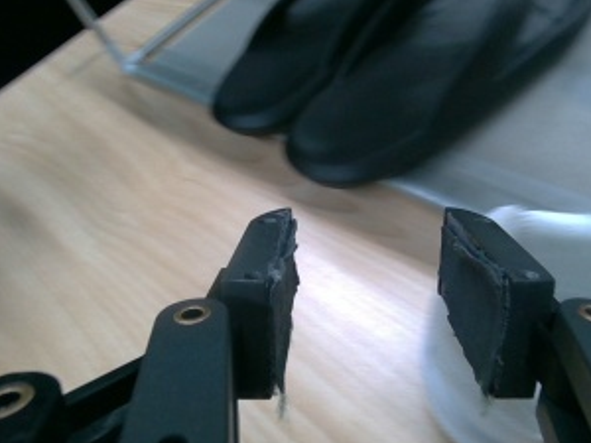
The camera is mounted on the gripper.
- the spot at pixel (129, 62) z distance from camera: 45.2 cm
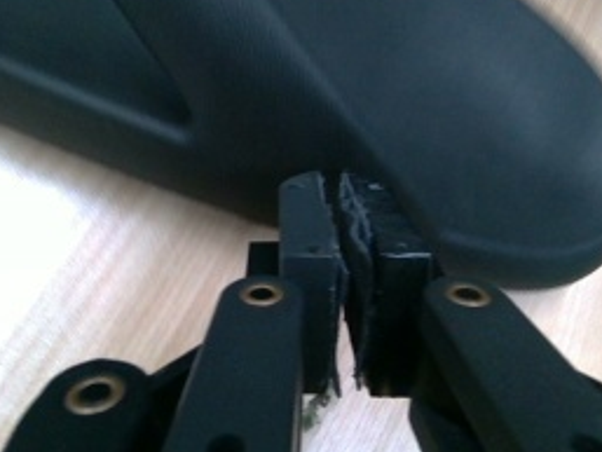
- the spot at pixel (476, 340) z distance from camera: 6.4 cm
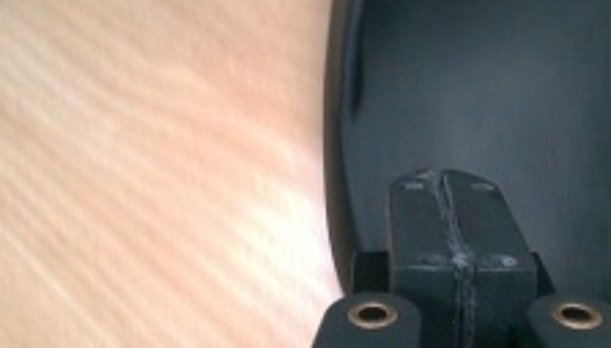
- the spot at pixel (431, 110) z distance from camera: 16.5 cm
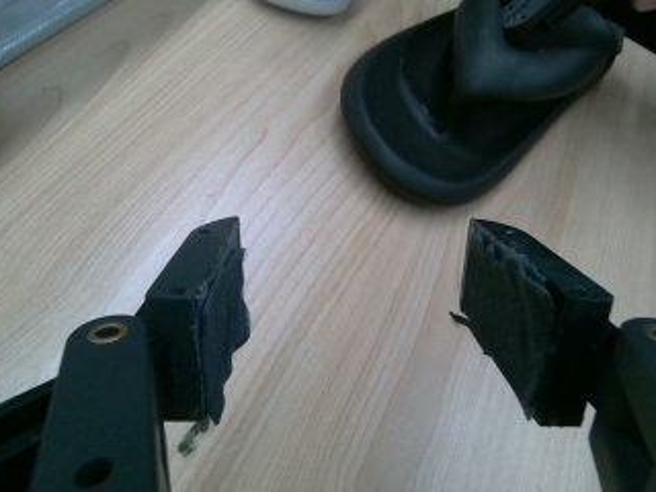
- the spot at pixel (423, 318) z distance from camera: 21.4 cm
